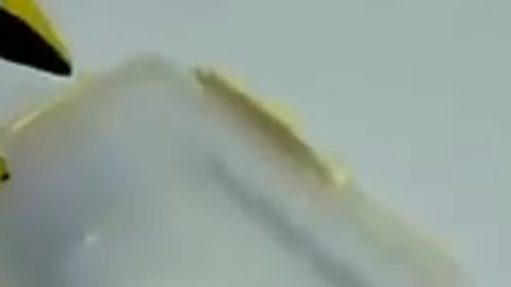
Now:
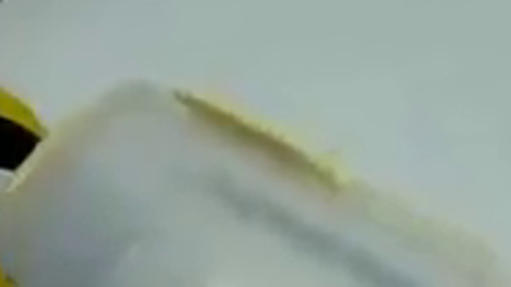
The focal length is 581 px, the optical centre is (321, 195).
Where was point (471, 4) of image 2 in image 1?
[482, 45]
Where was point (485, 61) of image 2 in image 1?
[484, 100]
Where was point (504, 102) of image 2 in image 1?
[494, 142]
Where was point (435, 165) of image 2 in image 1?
[420, 186]
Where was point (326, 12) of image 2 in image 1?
[345, 24]
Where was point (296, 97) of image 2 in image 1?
[302, 97]
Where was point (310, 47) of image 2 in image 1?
[323, 54]
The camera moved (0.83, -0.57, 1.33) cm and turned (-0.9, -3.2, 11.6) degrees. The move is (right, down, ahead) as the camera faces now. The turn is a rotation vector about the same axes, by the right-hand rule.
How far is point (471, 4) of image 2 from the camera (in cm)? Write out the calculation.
In image 1: (482, 45)
Lens distortion: too large to triangulate
Depth ~ 28.5 cm
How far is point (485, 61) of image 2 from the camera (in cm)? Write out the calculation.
In image 1: (484, 100)
Lens distortion: too large to triangulate
Depth ~ 26.0 cm
